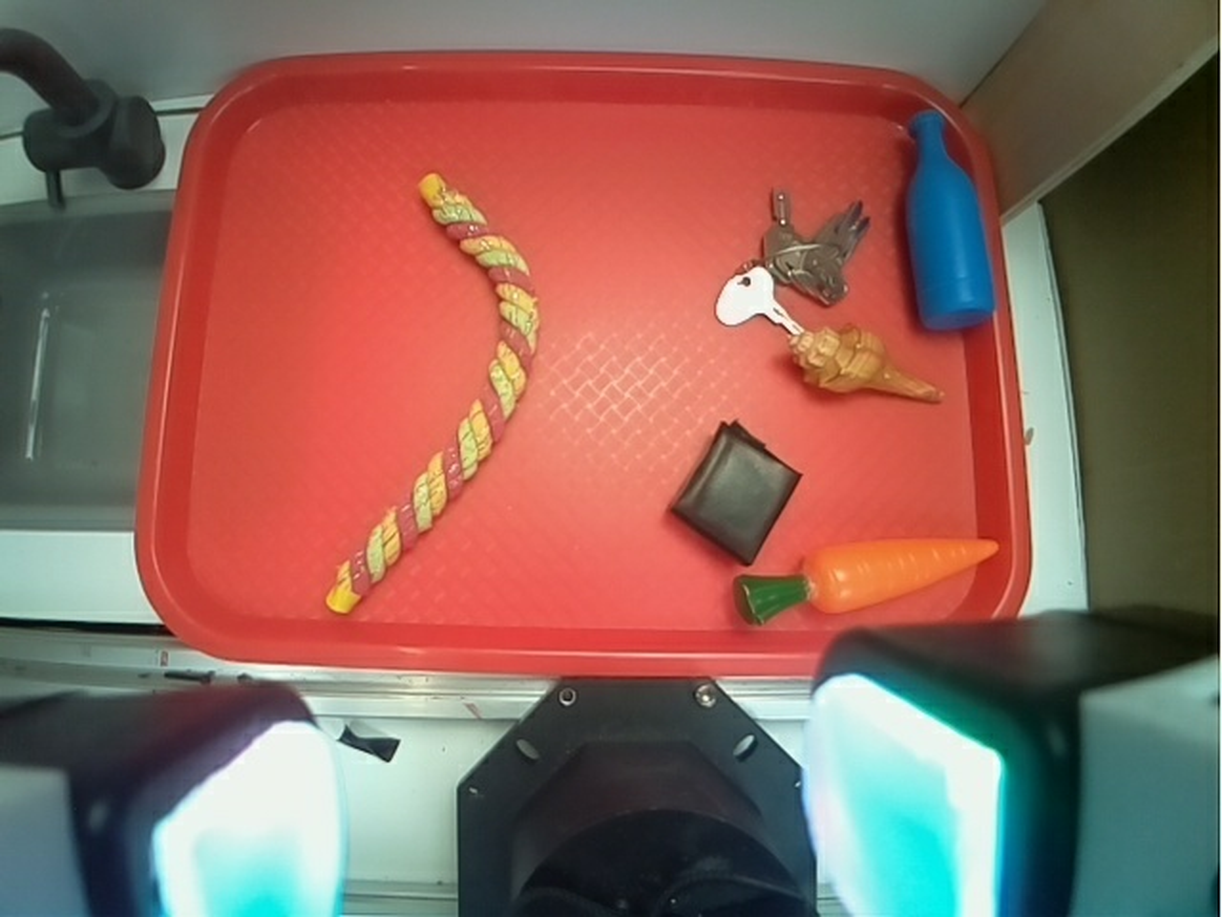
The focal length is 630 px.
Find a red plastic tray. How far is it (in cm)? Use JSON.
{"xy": [329, 325], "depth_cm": 30.2}
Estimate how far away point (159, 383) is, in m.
0.290
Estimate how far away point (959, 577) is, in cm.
28.8
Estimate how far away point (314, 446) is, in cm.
29.6
